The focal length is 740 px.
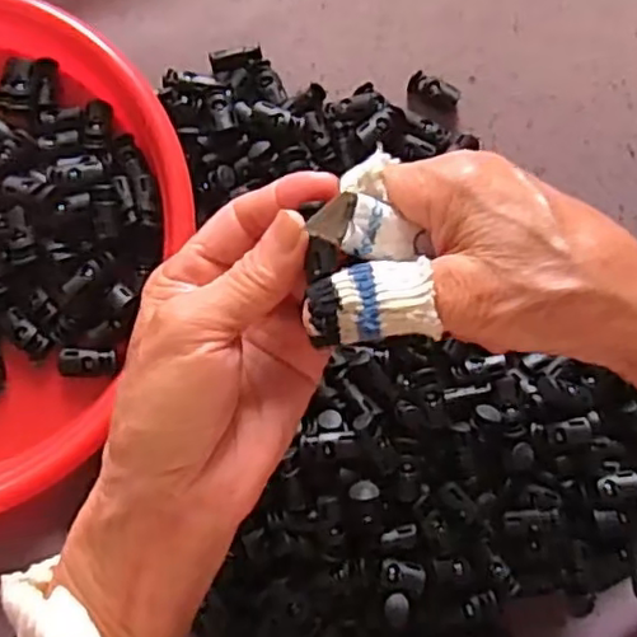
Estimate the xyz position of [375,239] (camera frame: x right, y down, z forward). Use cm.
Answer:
(2.0, -2.8, 24.6)

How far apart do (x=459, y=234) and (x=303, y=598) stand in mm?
191

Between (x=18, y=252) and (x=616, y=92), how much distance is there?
12.52 inches

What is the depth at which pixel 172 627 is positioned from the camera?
10.30 inches

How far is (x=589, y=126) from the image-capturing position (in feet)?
1.250

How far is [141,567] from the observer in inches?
9.95

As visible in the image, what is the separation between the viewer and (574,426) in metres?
0.338

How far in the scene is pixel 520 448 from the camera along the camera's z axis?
0.343m

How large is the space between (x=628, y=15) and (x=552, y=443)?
235mm

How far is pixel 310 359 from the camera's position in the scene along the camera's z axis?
286mm

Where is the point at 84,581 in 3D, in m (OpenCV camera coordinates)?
(-0.077, 0.085, 0.254)

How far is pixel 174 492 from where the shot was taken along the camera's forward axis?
245mm

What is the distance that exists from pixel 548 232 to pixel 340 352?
14.7 cm

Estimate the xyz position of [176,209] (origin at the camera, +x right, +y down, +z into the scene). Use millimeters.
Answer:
(-68, -54, 349)

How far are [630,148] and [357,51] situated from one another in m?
0.154

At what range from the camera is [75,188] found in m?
0.355

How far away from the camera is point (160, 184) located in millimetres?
353
